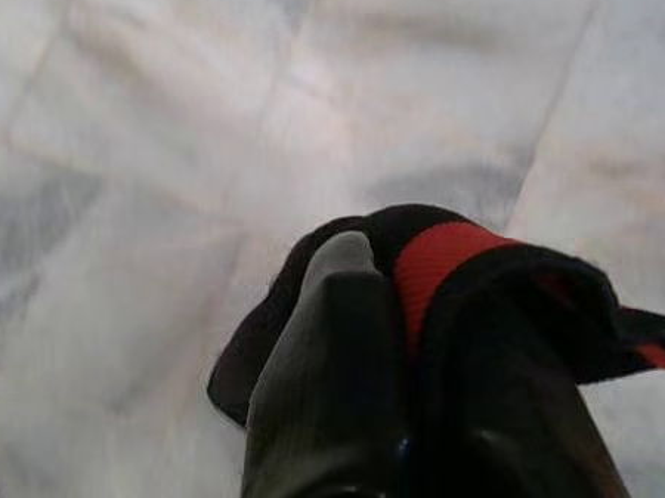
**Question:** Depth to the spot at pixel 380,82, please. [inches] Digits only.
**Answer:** 28.8

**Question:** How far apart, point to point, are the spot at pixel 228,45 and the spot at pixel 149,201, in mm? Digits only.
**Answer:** 217

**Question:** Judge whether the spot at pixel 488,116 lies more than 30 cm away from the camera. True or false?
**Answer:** True.

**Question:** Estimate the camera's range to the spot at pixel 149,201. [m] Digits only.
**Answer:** 0.680

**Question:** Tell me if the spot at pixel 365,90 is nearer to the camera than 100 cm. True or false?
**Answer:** True.

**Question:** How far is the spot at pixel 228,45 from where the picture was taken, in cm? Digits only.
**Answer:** 72.5

